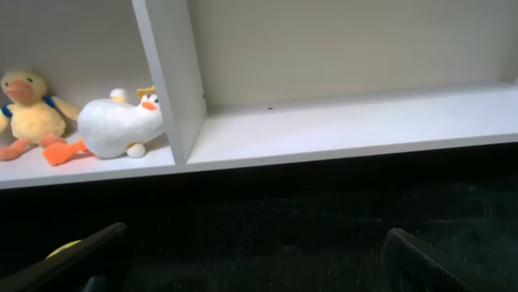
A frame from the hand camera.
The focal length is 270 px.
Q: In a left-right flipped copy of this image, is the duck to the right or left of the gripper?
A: right
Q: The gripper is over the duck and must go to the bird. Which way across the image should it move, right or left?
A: right
